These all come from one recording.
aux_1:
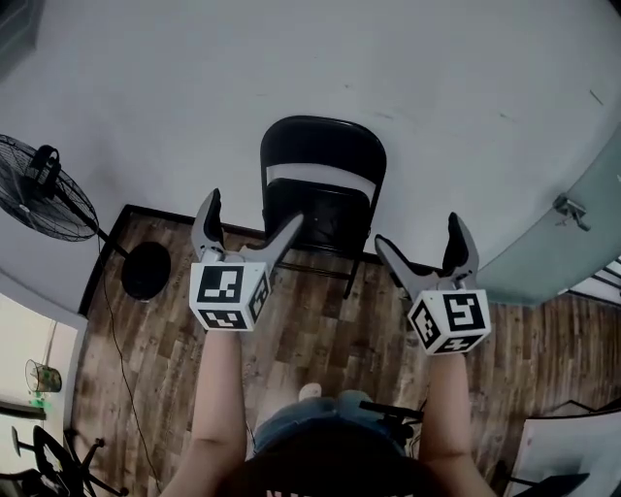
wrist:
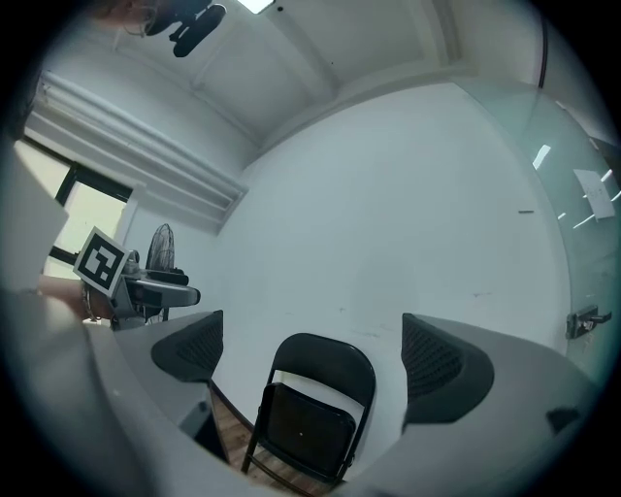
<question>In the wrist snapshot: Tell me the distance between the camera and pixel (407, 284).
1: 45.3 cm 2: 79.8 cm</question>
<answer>1</answer>
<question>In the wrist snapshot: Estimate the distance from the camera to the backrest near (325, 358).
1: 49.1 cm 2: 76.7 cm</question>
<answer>1</answer>
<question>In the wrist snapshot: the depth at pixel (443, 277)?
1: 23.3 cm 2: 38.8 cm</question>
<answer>2</answer>
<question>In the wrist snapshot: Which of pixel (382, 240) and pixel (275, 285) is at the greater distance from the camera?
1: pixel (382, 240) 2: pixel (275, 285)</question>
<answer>2</answer>
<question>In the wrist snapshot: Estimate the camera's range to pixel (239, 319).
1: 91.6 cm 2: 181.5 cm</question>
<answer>1</answer>
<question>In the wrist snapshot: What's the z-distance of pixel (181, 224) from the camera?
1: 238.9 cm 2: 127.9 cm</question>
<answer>2</answer>
